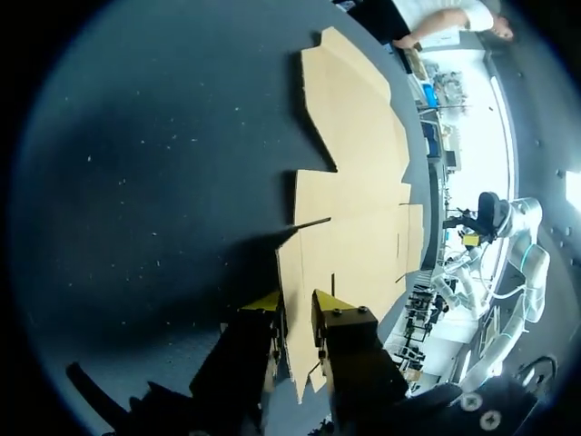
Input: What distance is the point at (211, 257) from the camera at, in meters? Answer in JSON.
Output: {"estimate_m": 0.090}
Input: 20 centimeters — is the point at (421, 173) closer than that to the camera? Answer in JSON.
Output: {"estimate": false}
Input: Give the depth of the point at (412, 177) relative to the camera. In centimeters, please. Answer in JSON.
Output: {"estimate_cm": 36.7}
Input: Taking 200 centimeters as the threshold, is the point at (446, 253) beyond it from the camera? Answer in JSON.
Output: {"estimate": true}
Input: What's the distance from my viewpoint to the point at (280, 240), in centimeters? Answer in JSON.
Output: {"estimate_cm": 12.2}
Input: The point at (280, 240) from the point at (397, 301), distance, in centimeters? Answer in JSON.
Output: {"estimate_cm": 34.4}
